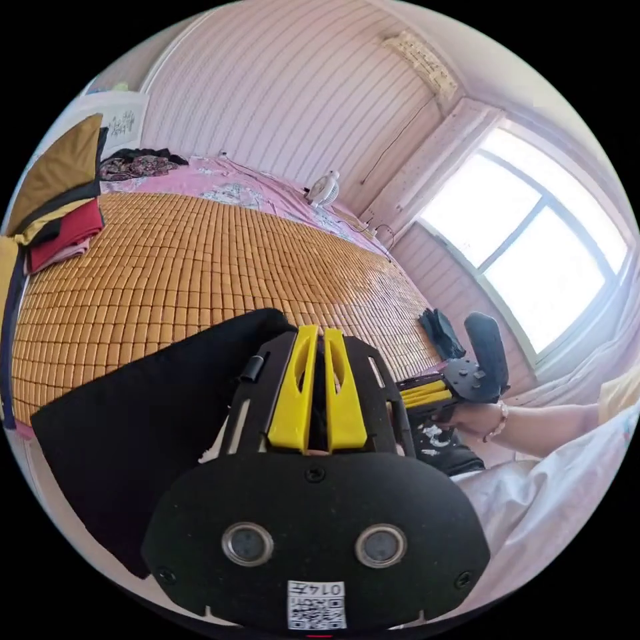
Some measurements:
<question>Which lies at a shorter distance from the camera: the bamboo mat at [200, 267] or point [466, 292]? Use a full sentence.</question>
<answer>Comparing the bamboo mat at [200, 267] with point [466, 292], the nearer to the camera is the bamboo mat at [200, 267].</answer>
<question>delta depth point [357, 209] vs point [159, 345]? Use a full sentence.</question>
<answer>Measured from the camera, point [357, 209] sits behind point [159, 345] by 84.4 inches.</answer>
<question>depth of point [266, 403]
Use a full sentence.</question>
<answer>Point [266, 403] sits 2.8 inches from the camera.</answer>
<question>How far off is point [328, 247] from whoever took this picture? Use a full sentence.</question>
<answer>The camera sees point [328, 247] at a depth of 38.9 inches.</answer>
